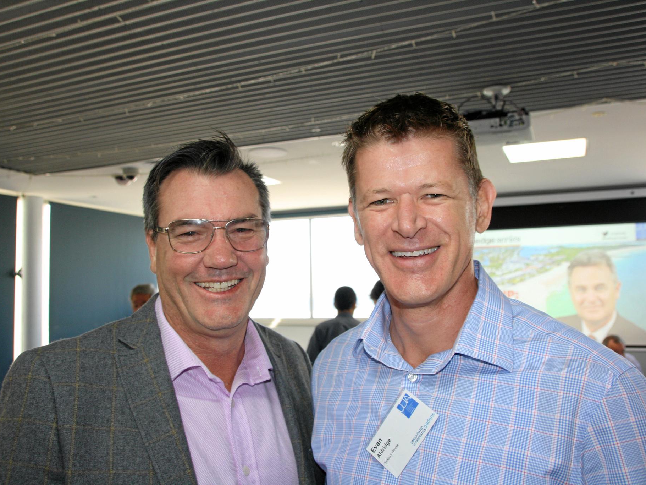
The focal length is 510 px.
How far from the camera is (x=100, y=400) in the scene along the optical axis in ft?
4.15

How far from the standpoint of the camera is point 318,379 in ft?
5.13

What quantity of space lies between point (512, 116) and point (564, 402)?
3157 mm

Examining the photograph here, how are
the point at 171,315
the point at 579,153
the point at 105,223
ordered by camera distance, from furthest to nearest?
the point at 105,223
the point at 579,153
the point at 171,315

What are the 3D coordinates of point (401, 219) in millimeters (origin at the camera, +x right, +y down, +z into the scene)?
(186, -54, 1202)

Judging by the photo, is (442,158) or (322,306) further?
(322,306)

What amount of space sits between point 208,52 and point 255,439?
2.50 metres

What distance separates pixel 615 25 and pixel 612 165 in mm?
4364

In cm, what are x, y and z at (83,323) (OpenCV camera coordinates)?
(-400, 136, 836)

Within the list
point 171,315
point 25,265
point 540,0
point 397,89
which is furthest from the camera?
point 25,265

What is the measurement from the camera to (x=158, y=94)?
3809 millimetres

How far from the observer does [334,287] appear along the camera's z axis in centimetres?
1050

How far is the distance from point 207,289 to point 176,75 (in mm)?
2475

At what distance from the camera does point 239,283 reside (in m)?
1.52

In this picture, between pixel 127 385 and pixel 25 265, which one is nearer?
pixel 127 385

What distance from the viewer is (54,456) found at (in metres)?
1.19

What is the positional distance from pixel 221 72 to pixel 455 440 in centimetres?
299

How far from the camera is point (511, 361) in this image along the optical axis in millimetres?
1157

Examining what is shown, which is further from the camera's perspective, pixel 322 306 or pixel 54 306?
pixel 322 306

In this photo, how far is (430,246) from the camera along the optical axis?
1.23m

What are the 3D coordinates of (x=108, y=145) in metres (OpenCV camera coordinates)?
(-2.18, -0.99, 5.06)

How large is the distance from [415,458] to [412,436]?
5 centimetres

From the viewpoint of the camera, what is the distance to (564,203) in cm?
855
